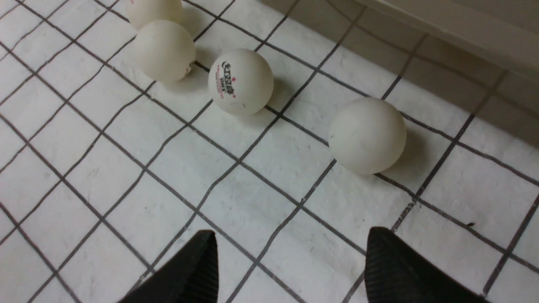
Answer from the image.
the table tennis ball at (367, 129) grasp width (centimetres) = 3.8
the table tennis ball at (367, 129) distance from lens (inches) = 7.3
